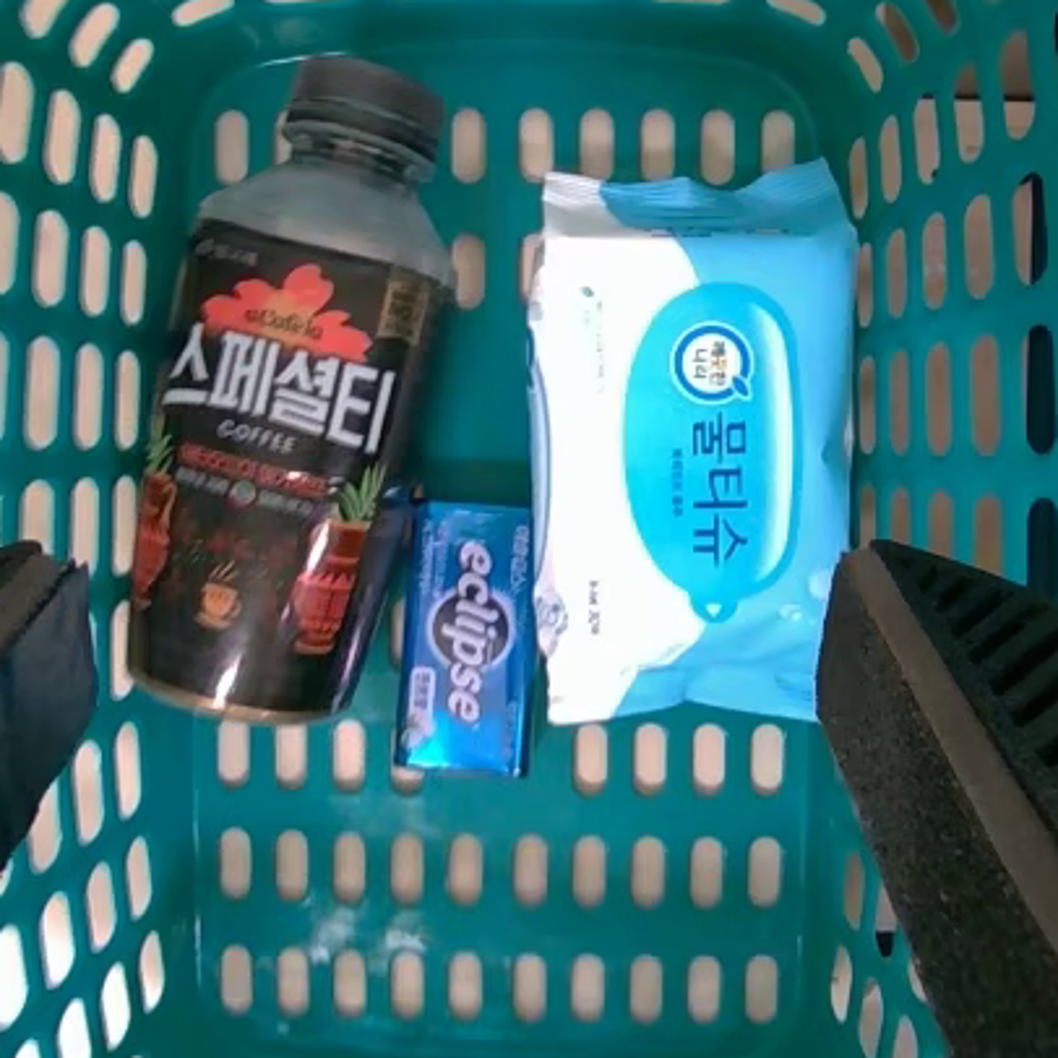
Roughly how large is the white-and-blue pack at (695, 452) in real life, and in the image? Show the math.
True size ~ 14.3 cm
Opposite edges: (691, 183), (700, 701)
Size in pixels = sqrt((700 - 691)**2 + (701 - 183)**2) = 518 px
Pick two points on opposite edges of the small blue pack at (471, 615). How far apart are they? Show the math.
True size ~ 7.4 cm
Opposite edges: (460, 769), (480, 507)
Size in pixels = sqrt((480 - 460)**2 + (769 - 507)**2) = 263 px
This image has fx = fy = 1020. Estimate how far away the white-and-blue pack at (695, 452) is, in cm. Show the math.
Depth = focal length * true size / size in pixels = 1020 * 14.3 / 518 = 28.2 cm
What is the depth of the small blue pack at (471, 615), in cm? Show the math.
Depth = focal length * true size / size in pixels = 1020 * 7.4 / 263 = 28.7 cm
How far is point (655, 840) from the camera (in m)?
0.311
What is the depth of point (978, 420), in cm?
22.2
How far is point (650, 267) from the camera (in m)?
0.258
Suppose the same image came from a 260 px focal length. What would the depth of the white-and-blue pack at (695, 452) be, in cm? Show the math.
Depth = focal length * true size / size in pixels = 260 * 14.3 / 518 = 7.2 cm
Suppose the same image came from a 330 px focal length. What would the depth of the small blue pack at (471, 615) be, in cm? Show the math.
Depth = focal length * true size / size in pixels = 330 * 7.4 / 263 = 9.3 cm
